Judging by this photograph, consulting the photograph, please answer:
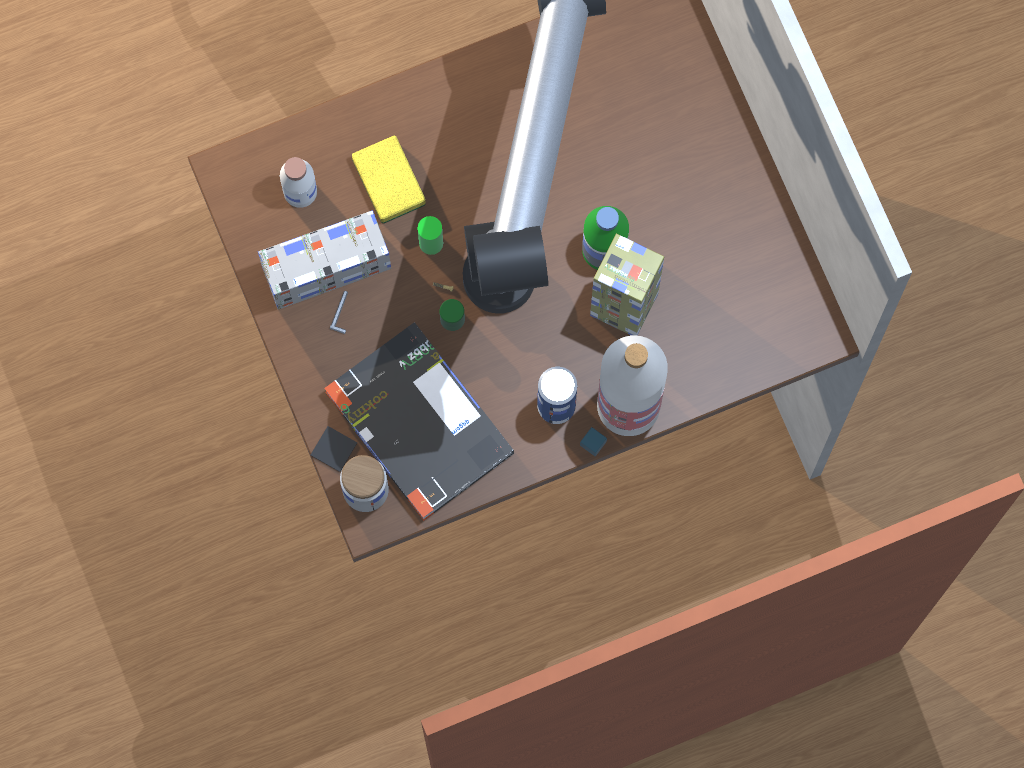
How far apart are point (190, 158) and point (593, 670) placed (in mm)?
1087

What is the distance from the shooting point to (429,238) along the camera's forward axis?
4759mm

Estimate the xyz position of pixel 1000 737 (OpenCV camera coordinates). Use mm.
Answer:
(789, 571, 5576)

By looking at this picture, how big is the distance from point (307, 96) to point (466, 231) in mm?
1233

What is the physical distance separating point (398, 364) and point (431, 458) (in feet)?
0.461

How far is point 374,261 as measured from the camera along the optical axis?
476.2 cm

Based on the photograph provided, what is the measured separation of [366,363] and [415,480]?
179 millimetres

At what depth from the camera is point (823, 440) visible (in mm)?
5387

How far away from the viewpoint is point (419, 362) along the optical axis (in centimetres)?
477.6

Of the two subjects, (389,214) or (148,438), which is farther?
(148,438)

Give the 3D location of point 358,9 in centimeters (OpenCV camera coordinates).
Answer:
(-26.0, -63.4, 584.6)

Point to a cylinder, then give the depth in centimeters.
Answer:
(452,314), 476.9 centimeters

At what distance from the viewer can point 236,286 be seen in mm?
5741

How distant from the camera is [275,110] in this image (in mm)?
5807

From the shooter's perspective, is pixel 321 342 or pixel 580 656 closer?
pixel 580 656

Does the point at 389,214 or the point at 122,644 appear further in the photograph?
the point at 122,644

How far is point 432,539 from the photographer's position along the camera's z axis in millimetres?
5648

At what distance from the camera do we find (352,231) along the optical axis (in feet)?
15.603
